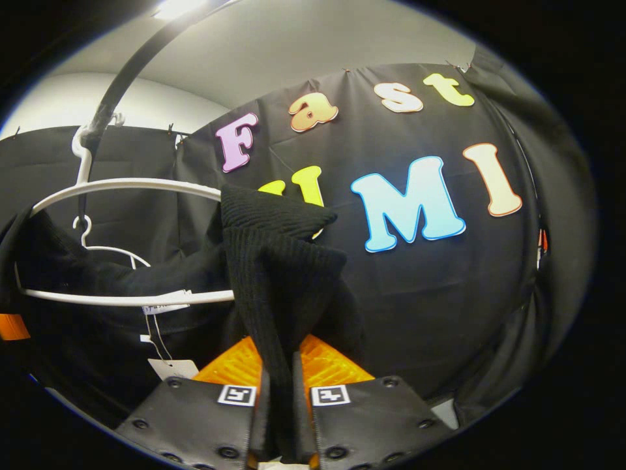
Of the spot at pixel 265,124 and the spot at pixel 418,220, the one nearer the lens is the spot at pixel 418,220.
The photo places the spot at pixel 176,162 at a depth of 112.0cm.
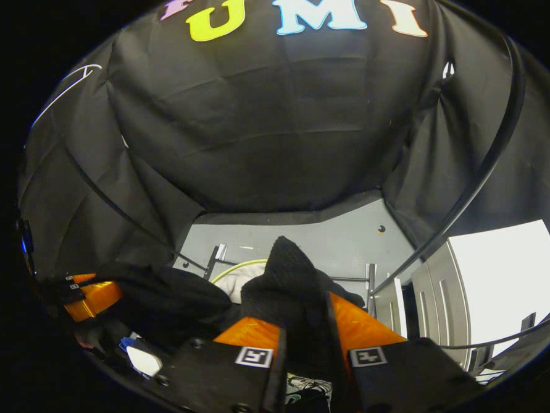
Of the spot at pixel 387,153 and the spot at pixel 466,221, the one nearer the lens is the spot at pixel 466,221.
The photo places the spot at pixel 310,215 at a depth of 108.9cm.
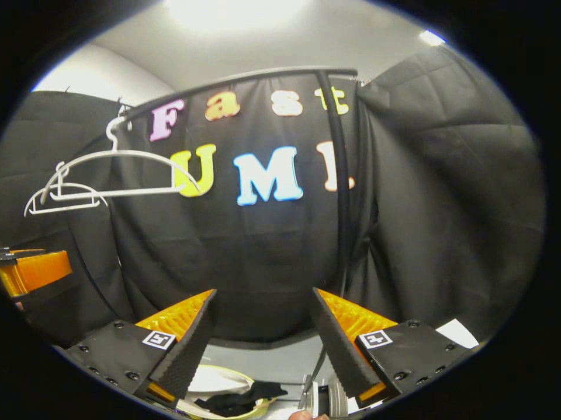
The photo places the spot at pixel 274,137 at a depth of 92.6cm.
